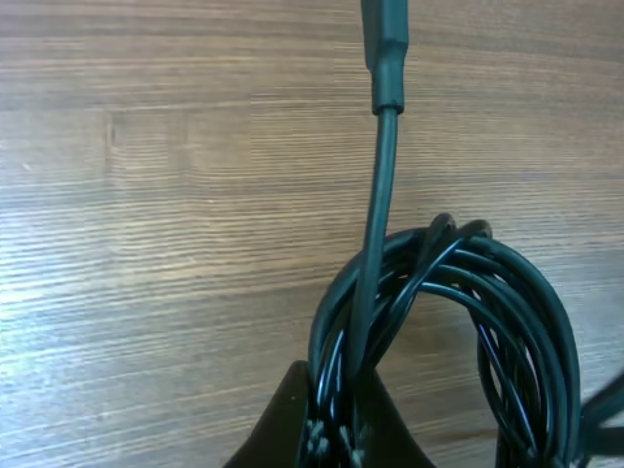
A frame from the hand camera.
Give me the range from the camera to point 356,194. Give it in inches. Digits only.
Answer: 10
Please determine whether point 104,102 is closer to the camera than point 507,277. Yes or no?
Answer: no
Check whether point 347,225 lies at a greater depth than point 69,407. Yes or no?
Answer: yes
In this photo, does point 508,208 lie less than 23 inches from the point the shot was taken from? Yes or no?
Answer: yes
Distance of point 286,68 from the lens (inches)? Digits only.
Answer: 10
